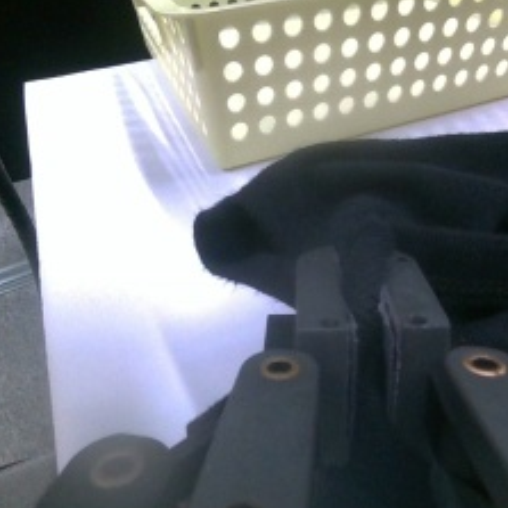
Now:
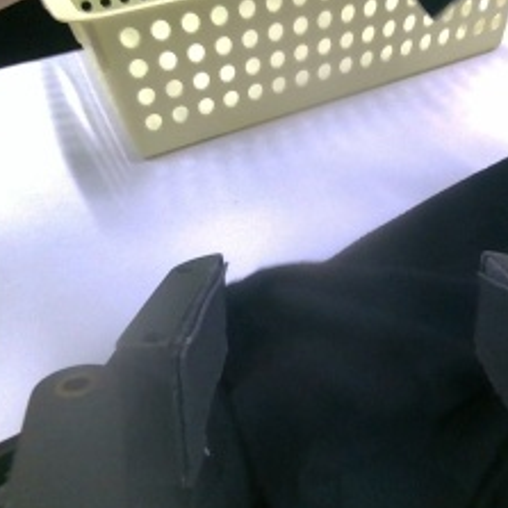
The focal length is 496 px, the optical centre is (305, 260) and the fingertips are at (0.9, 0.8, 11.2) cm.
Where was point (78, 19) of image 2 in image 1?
[179, 13]
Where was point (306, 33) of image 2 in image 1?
[406, 45]
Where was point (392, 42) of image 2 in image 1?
[489, 61]
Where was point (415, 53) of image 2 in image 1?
out of view
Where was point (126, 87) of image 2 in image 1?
[217, 91]
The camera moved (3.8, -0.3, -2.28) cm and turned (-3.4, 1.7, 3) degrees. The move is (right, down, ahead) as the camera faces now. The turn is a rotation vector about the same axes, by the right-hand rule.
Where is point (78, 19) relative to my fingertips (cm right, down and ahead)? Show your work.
In image 1: (179, 13)
Lens distortion: small
Without the rotation = (179, 13) rotated by (3.4, -1.7, -3) degrees = (145, -20)
Shift in x = 145 - 78 = 67 px
Pixels from centre = 145 - 305 = -160 px
Depth = (focal length × move right - pixels from centre × move ahead) / shift = (496 × 3.8 - (-160) × (-2.28)) / 67 = (1884.8 - 364.8) / 67 = 1520 / 67 = 22.7 cm
Right of the camera ≈ -10.5 cm
Down from the camera ≈ -11.2 cm
Offset = (right, down, depth) - fingertips = (-10.5, -11.2, 22.7) - (0.9, 0.8, 11.2) = (-11.4, -12.0, 11.5) cm
Between the fingers? no
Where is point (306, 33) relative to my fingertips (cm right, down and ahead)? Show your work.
In image 1: (406, 45)
Lens distortion: small
Without the rotation = (406, 45) rotated by (3.4, -1.7, -3) degrees = (381, 6)
Shift in x = 381 - 306 = 75 px
Pixels from centre = 381 - 305 = 76 px
Depth = (focal length × move right - pixels from centre × move ahead) / shift = (496 × 3.8 - 76 × (-2.28)) / 75 = (1884.8 - (-173.28)) / 75 = 2058.08 / 75 = 27.4 cm
Right of the camera = (x - centre x) × depth / focal length = (306 - 305) × 27.4 / 496 = 0.1 cm
Down from the camera = (y - centre y) × depth / focal length = (33 - 260) × 27.4 / 496 = -12.5 cm
Offset = (right, down, depth) - fingertips = (0.1, -12.5, 27.4) - (0.9, 0.8, 11.2) = (-0.8, -13.3, 16.2) cm
Between the fingers? no
